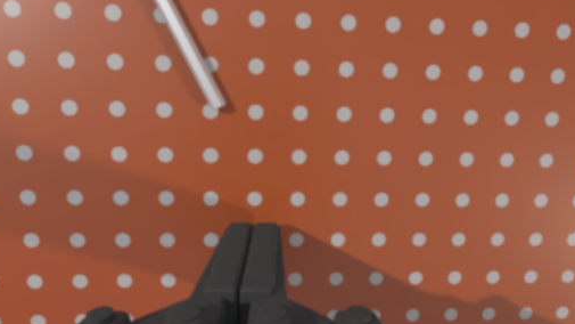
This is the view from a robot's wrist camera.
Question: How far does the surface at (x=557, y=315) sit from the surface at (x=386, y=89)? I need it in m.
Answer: 0.099

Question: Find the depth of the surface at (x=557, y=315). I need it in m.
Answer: 0.137

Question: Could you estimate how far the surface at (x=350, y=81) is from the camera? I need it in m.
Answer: 0.118

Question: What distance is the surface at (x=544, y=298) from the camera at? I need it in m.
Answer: 0.135

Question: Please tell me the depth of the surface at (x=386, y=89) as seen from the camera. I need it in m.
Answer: 0.119

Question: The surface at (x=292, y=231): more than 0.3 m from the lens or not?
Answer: no

